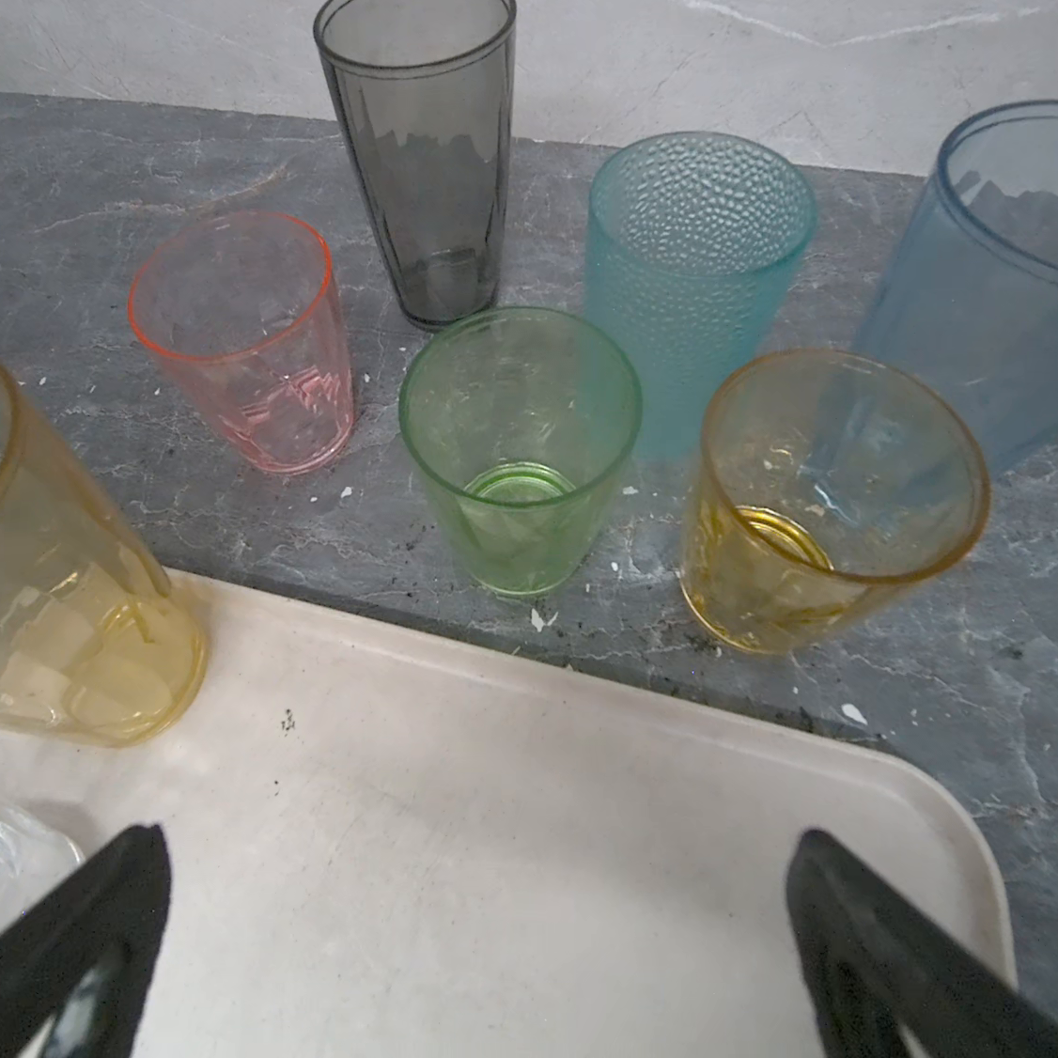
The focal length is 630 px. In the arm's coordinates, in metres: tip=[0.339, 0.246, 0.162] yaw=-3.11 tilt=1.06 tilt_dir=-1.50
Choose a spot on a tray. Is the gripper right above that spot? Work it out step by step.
Tray: at (481, 844)
Spot straight below the gripper: (513, 910)
Error right in the image ≈ -0.011 m
Error up in the image ≈ 0.019 m
Image right, in the arm's axes = (cos(yaw), sin(yaw)) = (cos(-3.11), sin(-3.11)) = (-1.000, -0.032)
Image up, in the arm's axes = (-sin(yaw), cos(yaw)) = (0.032, -1.000)
Move = error right × image right + error up × image up = -0.011 × (-1.000, -0.032) + 0.019 × (0.032, -1.000) = (0.012, -0.019) m
Target = tip + move = (0.339, 0.246) + (0.012, -0.019) = (0.351, 0.227) m
Length of the move = √(0.012² + (-0.019)²) = 0.022 m
Lined up (within 0.02 m)? 0.022 ≥ 0.02, so no
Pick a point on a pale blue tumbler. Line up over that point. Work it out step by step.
Pale blue tumbler: at (1051, 269)
Spot straight below the gripper: (513, 910)
Error right in the image ≈ 0.145 m
Error up in the image ≈ 0.127 m
Image right, in the arm's axes = (cos(yaw), sin(yaw)) = (cos(-3.11), sin(-3.11)) = (-1.000, -0.032)
Image up, in the arm's axes = (-sin(yaw), cos(yaw)) = (0.032, -1.000)
Move = error right × image right + error up × image up = 0.145 × (-1.000, -0.032) + 0.127 × (0.032, -1.000) = (-0.141, -0.132) m
Target = tip + move = (0.339, 0.246) + (-0.141, -0.132) = (0.198, 0.114) m
Length of the move = √((-0.141)² + (-0.132)²) = 0.193 m
Lined up before moving (within 0.02 m)? 0.193 ≥ 0.02, so no
